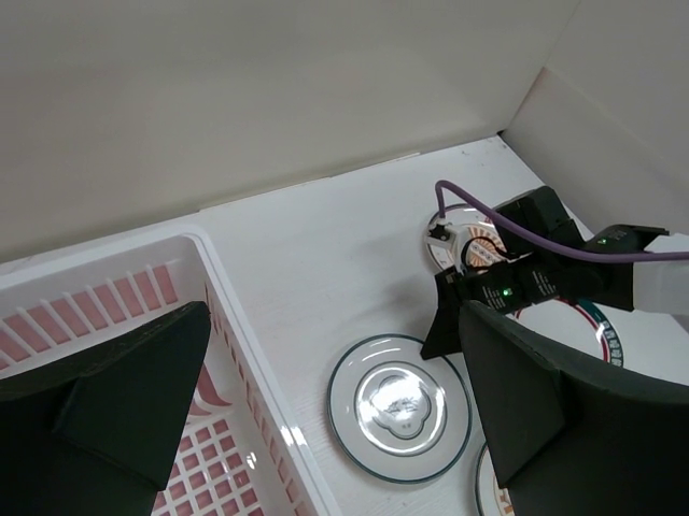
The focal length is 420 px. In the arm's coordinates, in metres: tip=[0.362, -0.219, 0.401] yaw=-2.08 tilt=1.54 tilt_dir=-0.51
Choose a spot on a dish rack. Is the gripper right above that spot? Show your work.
Dish rack: at (244, 462)
Where the gripper would land: (293, 461)
Gap right in the image: about -0.046 m
Gap up in the image: about 0.023 m
Image right, in the arm's axes = (cos(yaw), sin(yaw)) = (cos(-2.08), sin(-2.08)) = (-0.487, -0.873)
Image up, in the arm's axes = (-sin(yaw), cos(yaw)) = (0.873, -0.487)
Move = gap right * image right + gap up * image up = -0.046 * (-0.487, -0.873) + 0.023 * (0.873, -0.487) = (0.042, 0.029) m
Goal = tip + move = (0.362, -0.219) + (0.042, 0.029) = (0.404, -0.190) m
Distance to move = sqrt(0.042^2 + 0.029^2) = 0.051 m
Lined up (within 0.02 m)? 0.051 >= 0.02, so no
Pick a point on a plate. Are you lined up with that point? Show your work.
Plate: at (398, 407)
Where the gripper would land: (293, 461)
Gap right in the image: about 0.131 m
Gap up in the image: about 0.096 m
Image right, in the arm's axes = (cos(yaw), sin(yaw)) = (cos(-2.08), sin(-2.08)) = (-0.487, -0.873)
Image up, in the arm's axes = (-sin(yaw), cos(yaw)) = (0.873, -0.487)
Move = gap right * image right + gap up * image up = 0.131 * (-0.487, -0.873) + 0.096 * (0.873, -0.487) = (0.020, -0.161) m
Goal = tip + move = (0.362, -0.219) + (0.020, -0.161) = (0.382, -0.380) m
Distance to move = sqrt(0.020^2 + (-0.161)^2) = 0.162 m
Lined up (within 0.02 m)? 0.162 >= 0.02, so no
